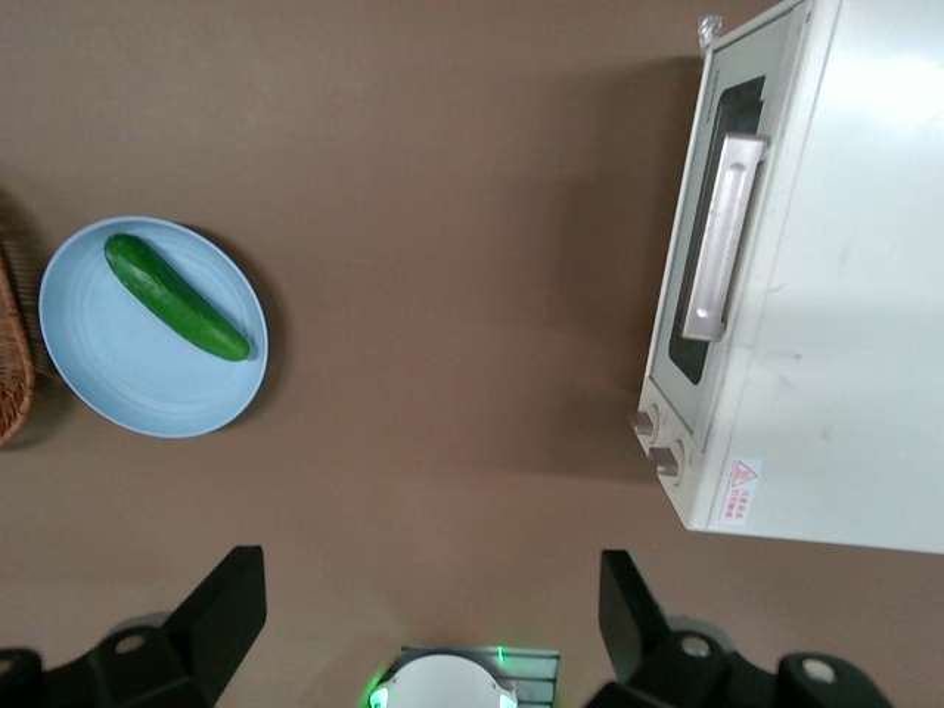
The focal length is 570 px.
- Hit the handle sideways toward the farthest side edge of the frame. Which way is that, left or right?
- Left.
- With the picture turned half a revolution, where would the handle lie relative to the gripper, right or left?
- Left.
